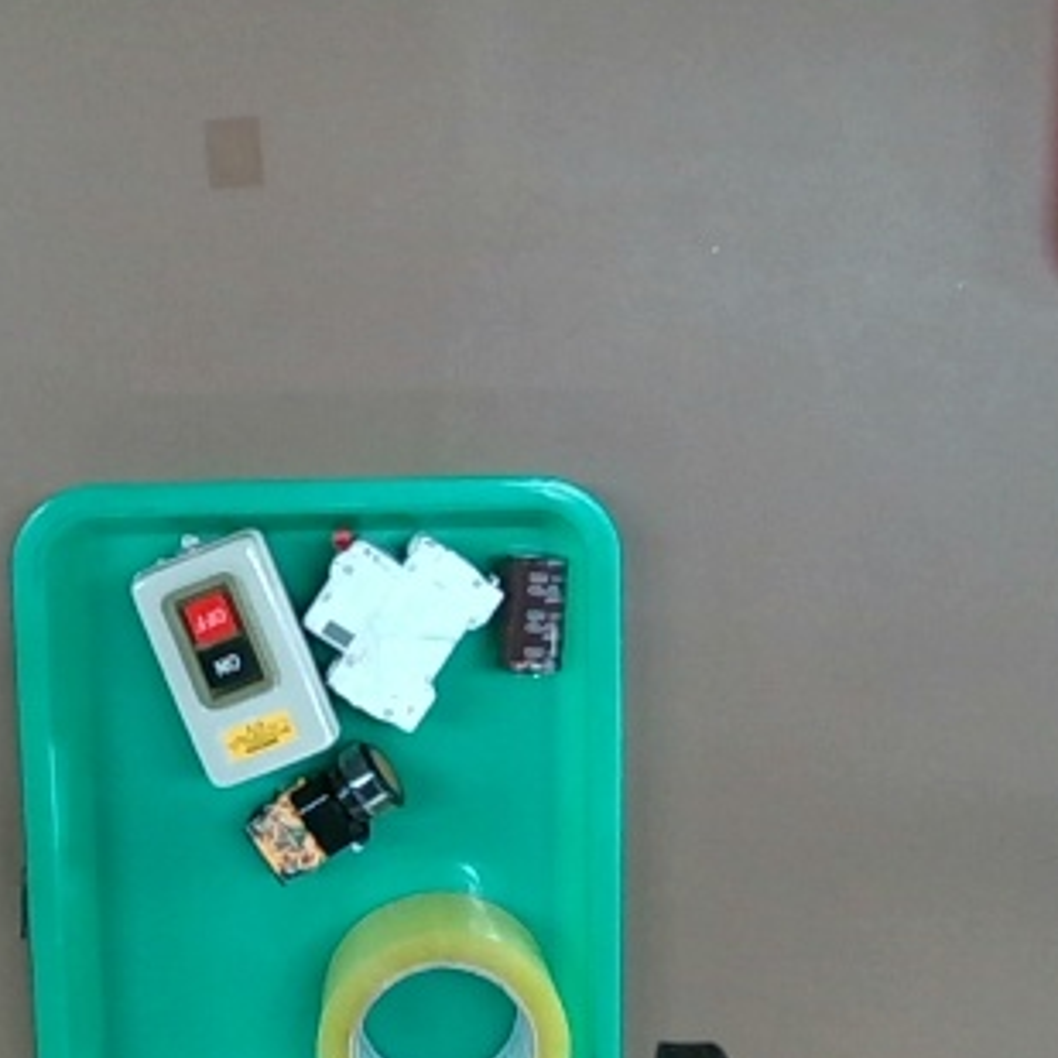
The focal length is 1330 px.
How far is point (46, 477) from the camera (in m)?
0.596
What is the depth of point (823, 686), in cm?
60.7
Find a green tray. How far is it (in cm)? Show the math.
Position in the image: (179, 967)
Edges: (29, 847), (622, 836)
Span in the image = sqrt((622 - 29)**2 + (847 - 836)**2) = 593 px
Real span ~ 26.4 cm
Distance from the camera = focal length * real span / span in the image = 1330 * 26.4 / 593 = 59.2 cm
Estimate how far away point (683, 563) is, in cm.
60.0
